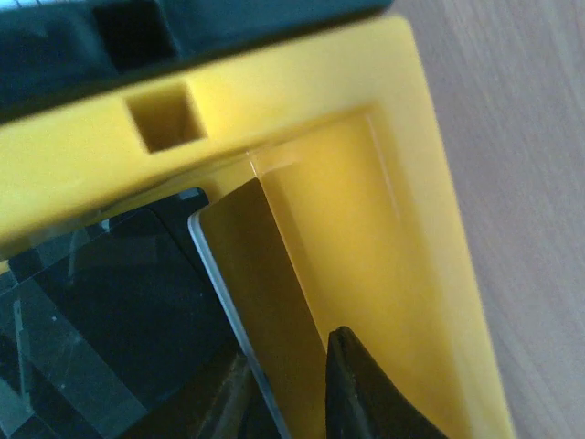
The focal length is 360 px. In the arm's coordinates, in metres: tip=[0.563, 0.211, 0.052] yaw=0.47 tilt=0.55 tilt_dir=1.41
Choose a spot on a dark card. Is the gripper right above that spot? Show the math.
Dark card: at (247, 274)
Where the gripper would land: (290, 331)
Error right in the picture ≈ -0.012 m
Error up in the picture ≈ 0.018 m
Picture right, in the arm's axes = (cos(yaw), sin(yaw)) = (cos(0.47), sin(0.47)) = (0.892, 0.453)
Picture up, in the arm's axes = (-sin(yaw), cos(yaw)) = (-0.453, 0.892)
Move = error right * picture right + error up * picture up = -0.012 * (0.892, 0.453) + 0.018 * (-0.453, 0.892) = (-0.019, 0.011) m
Target = tip + move = (0.563, 0.211) + (-0.019, 0.011) = (0.544, 0.222) m
Length of the move = sqrt((-0.019)^2 + 0.011^2) = 0.022 m
Lined up (within 0.02 m)? 0.022 >= 0.02, so no
